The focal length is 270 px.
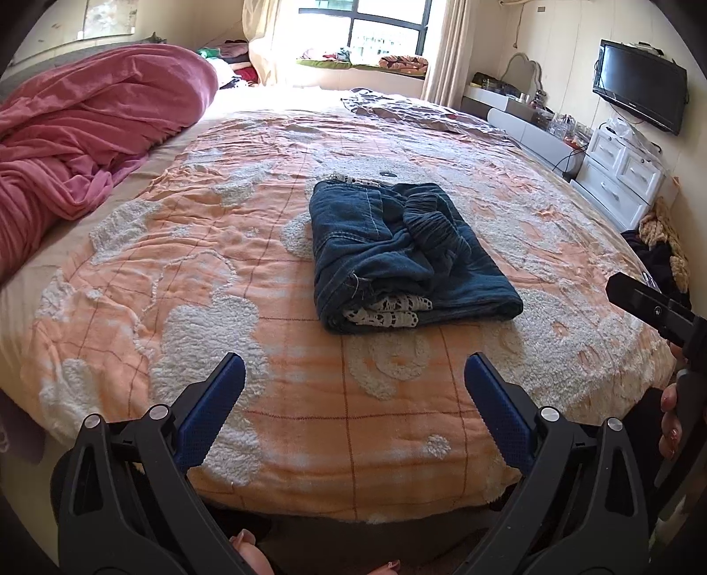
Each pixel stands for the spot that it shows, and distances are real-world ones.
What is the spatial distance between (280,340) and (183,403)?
12.1 cm

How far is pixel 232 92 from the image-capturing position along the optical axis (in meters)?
1.269

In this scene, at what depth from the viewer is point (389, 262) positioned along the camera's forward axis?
17.8cm

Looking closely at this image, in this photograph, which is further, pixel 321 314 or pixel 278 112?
pixel 278 112

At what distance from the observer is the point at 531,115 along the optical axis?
5.412 feet

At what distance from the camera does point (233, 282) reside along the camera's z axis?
0.230 m

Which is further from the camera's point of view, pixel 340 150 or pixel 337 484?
pixel 340 150

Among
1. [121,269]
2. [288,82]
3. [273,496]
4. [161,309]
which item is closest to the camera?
[273,496]

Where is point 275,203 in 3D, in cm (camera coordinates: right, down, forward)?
(-10.1, -10.5, 34.0)

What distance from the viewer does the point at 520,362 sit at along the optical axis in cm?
19.6

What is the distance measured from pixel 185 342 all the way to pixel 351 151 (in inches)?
19.26

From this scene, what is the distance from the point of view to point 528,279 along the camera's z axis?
281 millimetres

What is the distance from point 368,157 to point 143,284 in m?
0.456

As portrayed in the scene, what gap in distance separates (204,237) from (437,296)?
0.251 metres

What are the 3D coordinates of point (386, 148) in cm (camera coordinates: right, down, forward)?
(7.7, -30.3, 56.3)

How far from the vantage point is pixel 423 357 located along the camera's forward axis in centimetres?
19.2

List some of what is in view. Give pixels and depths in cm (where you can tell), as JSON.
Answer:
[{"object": "grey-purple sheet", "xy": [420, 111]}, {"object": "orange-and-white bedspread", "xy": [177, 266], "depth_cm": 23.1}, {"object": "wall TV", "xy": [636, 84]}, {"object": "pink blanket", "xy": [89, 133]}, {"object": "blue denim pants", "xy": [398, 252]}]

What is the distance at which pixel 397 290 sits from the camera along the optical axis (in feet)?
0.655
